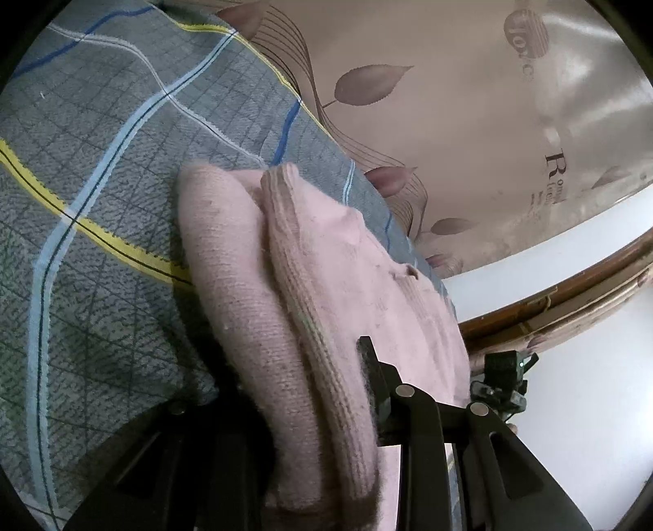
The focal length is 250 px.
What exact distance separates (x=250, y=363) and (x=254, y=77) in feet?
0.77

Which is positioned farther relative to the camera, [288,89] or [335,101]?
[335,101]

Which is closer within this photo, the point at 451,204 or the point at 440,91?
the point at 440,91

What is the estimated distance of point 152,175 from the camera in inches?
3.61

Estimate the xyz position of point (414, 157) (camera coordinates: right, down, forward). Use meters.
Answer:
(0.118, -0.161, 0.303)

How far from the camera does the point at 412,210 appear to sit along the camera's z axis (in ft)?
1.27

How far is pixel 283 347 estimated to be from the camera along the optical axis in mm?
79

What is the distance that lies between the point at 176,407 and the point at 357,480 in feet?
0.22

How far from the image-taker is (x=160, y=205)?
0.09 m

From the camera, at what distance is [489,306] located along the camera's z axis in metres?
0.87

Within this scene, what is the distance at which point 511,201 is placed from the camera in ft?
1.07

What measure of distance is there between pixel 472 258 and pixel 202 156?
0.59 metres

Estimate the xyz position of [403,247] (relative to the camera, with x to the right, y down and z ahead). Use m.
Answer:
(0.123, -0.045, 0.393)

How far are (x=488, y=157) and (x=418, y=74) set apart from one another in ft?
0.52

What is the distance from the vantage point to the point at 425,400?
7.7 cm

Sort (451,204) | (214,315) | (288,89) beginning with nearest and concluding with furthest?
(214,315)
(288,89)
(451,204)

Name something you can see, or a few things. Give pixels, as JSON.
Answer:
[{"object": "grey checked blanket", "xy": [102, 172]}, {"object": "white wall", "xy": [571, 388]}, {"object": "small pink knitted garment", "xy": [327, 262]}]

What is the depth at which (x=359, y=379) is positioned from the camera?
0.261 ft
